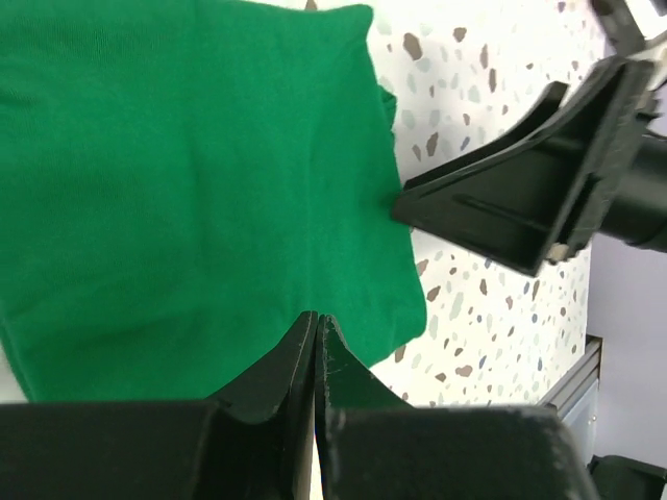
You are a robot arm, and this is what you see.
Distance (the spot at pixel 353,142, the spot at pixel 306,221) (inches): 2
the spot at pixel 488,211 observed depth (inches): 8
the spot at pixel 651,45 z distance from camera (inches): 8
the spot at pixel 582,207 z distance from camera (inches): 8
camera depth of the spot at pixel 390,44 (inches): 11
the spot at pixel 353,142 camera depth (inches): 9
the spot at pixel 306,221 depth estimate (inches): 9
the spot at pixel 311,177 depth (inches): 9
